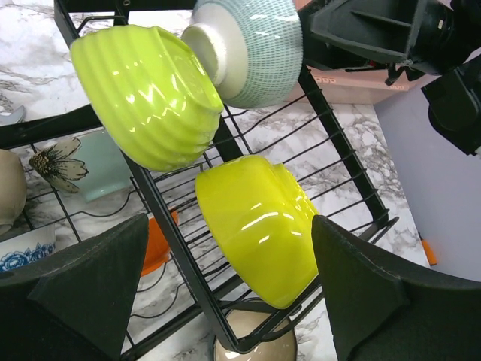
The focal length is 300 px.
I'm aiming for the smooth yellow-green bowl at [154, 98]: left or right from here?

Left.

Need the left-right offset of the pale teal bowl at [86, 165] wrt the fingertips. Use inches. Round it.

Left by 6 in.

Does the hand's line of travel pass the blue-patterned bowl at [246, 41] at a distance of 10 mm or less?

No.

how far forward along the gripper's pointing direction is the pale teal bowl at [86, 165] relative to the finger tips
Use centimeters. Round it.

About 13 cm.

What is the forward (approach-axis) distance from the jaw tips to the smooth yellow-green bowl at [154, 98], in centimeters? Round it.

About 6 cm.

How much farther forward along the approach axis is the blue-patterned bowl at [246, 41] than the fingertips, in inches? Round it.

About 5 in.

